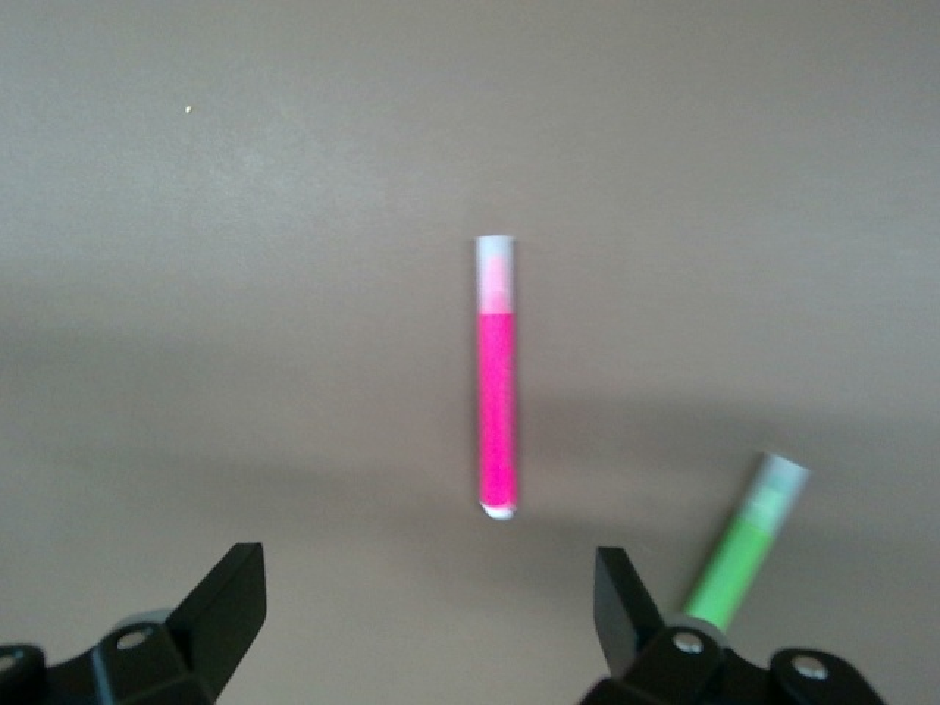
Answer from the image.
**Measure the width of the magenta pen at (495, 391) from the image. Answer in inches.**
~0.7 inches

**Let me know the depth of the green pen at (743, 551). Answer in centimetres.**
~26.6 centimetres

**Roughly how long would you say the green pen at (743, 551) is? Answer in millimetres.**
~86 millimetres

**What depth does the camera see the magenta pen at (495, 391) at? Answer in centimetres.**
~26.5 centimetres

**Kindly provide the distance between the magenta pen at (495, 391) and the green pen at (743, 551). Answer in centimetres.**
~13.9 centimetres

